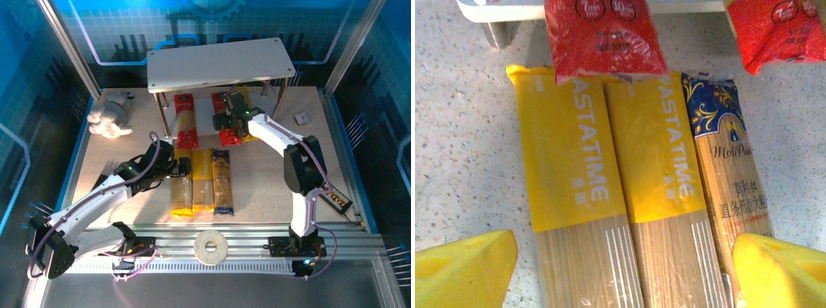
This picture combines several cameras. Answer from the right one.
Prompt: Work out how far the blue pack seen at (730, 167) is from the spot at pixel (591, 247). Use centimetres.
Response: 15.6

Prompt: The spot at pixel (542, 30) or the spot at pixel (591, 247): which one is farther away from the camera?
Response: spot at pixel (542, 30)

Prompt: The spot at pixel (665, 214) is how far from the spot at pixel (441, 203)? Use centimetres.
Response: 19.4

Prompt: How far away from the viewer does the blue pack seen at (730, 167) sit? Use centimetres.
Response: 25.1

